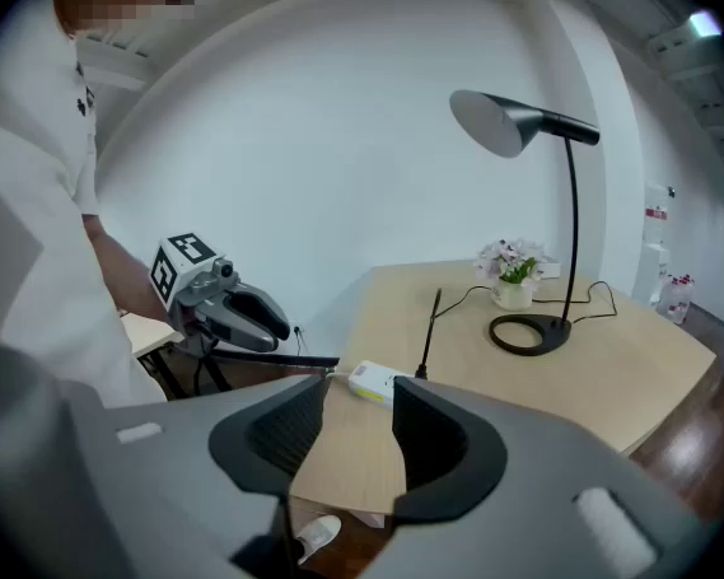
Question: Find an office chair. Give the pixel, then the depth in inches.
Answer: I don't see an office chair.

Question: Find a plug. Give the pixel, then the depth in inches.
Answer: (420, 369), 13.7 in

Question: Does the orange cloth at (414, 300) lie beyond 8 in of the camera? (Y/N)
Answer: I can't tell, because I don't see any orange cloth.

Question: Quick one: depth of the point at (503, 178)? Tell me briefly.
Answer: Estimated at 28.4 in.

